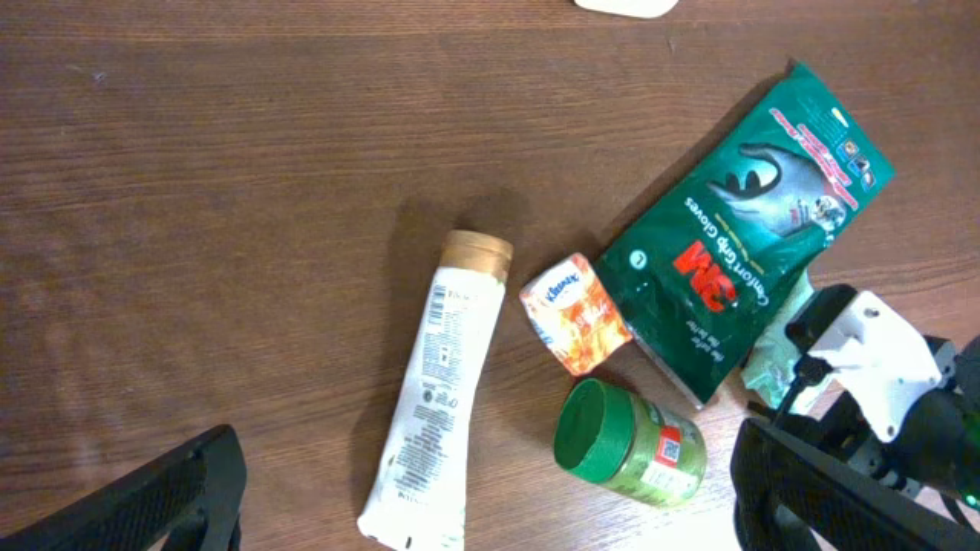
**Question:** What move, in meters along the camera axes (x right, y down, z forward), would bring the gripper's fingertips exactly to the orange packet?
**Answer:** (0.061, -0.003, 0.257)

